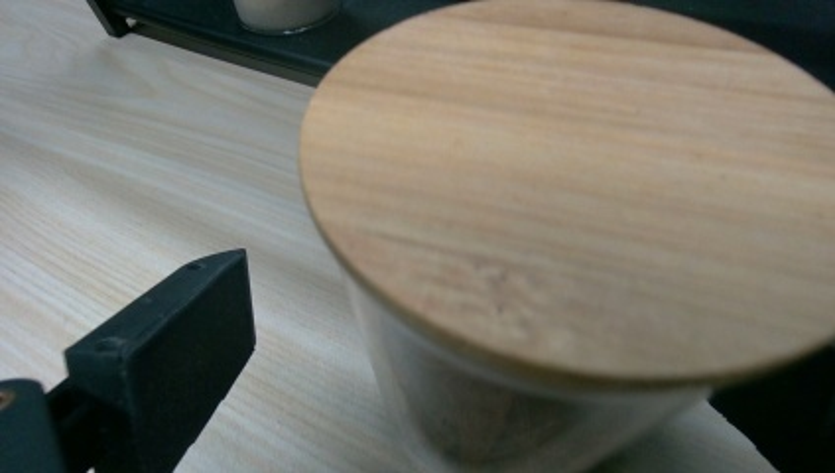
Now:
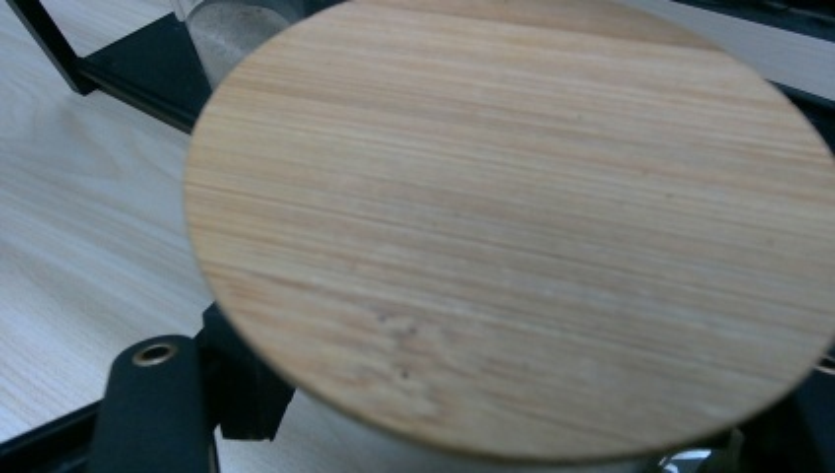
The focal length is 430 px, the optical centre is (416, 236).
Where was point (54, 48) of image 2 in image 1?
out of view
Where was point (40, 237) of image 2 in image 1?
[82, 146]
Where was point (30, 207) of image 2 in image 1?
[72, 124]
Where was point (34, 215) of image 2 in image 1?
[76, 130]
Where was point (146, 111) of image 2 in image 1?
[177, 42]
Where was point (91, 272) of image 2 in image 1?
[130, 170]
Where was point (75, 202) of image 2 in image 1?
[114, 117]
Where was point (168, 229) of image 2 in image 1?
[202, 132]
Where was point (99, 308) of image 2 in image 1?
[139, 196]
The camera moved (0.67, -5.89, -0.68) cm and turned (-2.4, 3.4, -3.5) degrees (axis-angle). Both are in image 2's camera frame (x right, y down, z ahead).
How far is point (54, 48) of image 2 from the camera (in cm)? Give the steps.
In image 1: out of view, so can't triangulate
Estimated depth ≈ 22.2 cm
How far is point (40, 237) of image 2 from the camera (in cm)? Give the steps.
In image 1: (82, 146)
Lens distortion: small
Corrected for the turn = (82, 146) rotated by (2.4, -3.4, 3.5) degrees = (42, 100)
Disparity in y = 100 − 237 = -137 px
Pixels from centre = 100 − 236 = -136 px
Depth = (focal length × move down − pixels from centre × move ahead) / disparity = (430 × (-5.89) − (-136) × (-0.68)) / (-137) = (-2532.7 − 92.48) / (-137) = -2625.18 / (-137) = 19.2 cm
